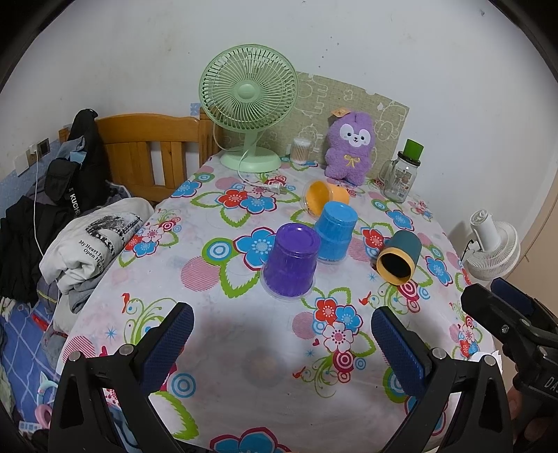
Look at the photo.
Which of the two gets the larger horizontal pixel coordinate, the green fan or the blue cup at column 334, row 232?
the blue cup

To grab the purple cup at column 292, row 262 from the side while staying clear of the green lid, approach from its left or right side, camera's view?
left

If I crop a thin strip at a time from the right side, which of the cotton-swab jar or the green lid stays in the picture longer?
the cotton-swab jar

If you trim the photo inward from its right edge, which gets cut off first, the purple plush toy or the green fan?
the purple plush toy

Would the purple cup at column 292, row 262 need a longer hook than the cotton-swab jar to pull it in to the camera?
no

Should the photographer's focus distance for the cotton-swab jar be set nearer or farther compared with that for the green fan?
farther

